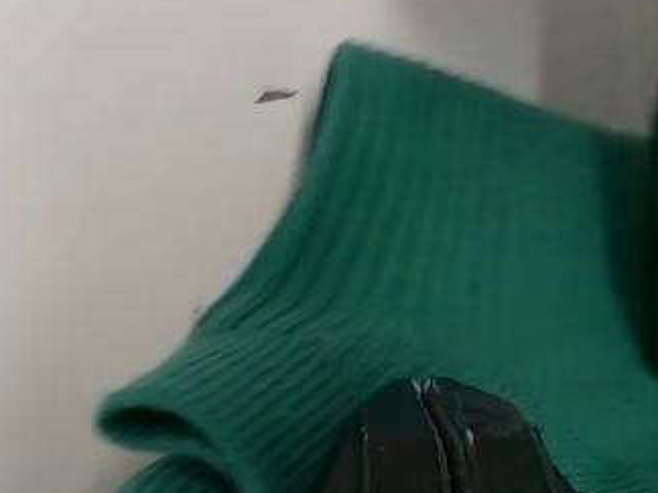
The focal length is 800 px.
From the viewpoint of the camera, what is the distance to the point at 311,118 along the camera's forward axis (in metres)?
0.15

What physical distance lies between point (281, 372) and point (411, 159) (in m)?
0.06

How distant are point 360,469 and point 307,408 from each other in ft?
0.05

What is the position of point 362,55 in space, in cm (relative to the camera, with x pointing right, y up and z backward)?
(0.6, 3.3, -14.5)

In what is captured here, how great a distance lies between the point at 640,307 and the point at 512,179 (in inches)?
1.14

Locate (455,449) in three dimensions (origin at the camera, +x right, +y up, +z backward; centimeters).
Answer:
(1.1, -1.8, -7.0)

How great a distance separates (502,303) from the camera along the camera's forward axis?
120 mm

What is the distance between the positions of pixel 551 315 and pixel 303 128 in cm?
5.8

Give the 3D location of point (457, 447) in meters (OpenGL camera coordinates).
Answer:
(0.012, -0.018, -0.071)

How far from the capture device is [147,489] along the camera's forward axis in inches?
3.39

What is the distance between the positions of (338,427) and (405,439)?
0.034 ft

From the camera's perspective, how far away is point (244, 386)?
0.09m

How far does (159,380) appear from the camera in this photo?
8.8cm

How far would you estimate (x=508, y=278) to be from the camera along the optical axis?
0.12m

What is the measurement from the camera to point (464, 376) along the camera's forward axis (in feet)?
0.34

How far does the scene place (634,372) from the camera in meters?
0.12

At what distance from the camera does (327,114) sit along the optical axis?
132 millimetres

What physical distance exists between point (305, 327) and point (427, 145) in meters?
0.05
